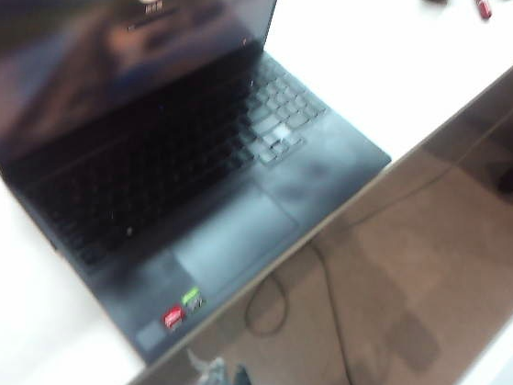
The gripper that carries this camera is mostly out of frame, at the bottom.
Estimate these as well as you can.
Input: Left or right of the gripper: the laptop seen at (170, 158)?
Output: left
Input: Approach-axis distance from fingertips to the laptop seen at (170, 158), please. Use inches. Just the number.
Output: 14.2
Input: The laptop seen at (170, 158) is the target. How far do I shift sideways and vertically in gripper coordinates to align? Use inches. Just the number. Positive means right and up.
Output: -4.0, -3.5
